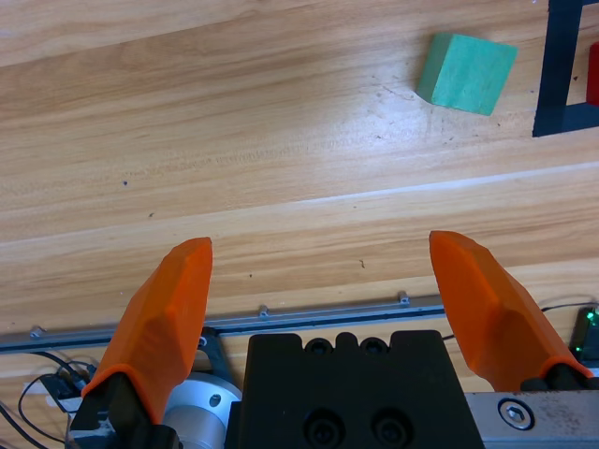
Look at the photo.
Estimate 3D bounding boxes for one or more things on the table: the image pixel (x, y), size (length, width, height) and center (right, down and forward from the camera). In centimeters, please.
green wooden cube: [462, 72]; [4.3, 3.9, 4.1]; [10.3, -9.9, 23.8] cm

